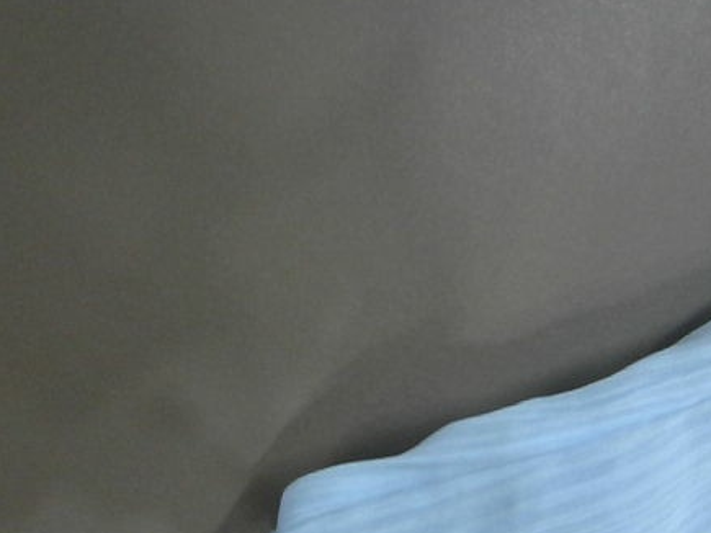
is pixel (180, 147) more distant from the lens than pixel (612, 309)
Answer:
Nope
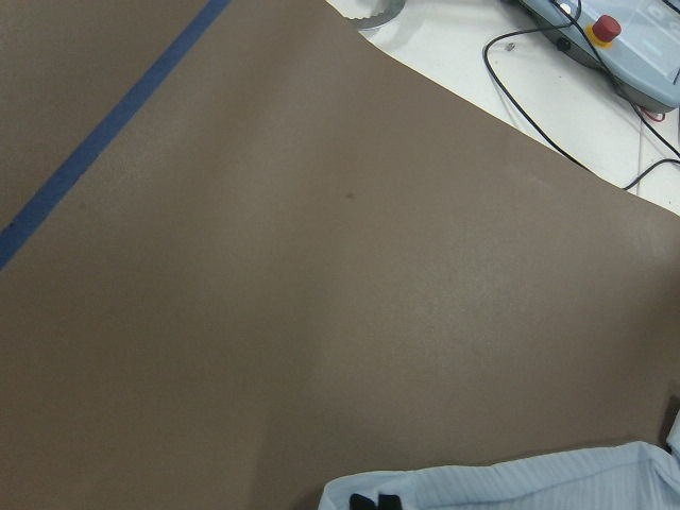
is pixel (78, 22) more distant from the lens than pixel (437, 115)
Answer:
Nope
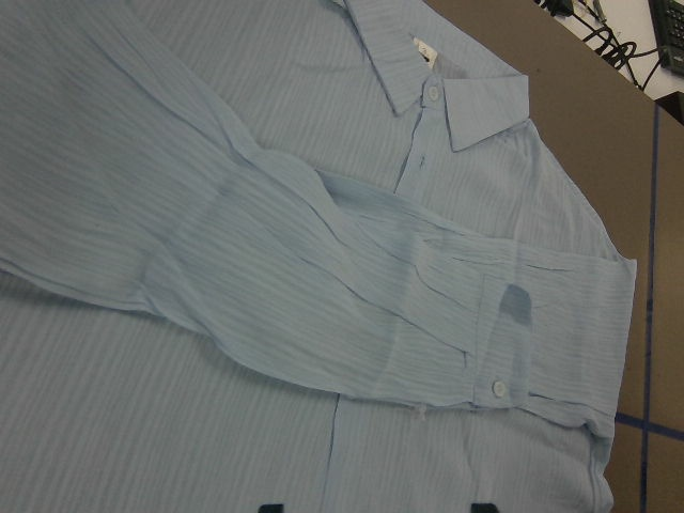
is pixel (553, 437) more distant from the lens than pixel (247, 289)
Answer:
Yep
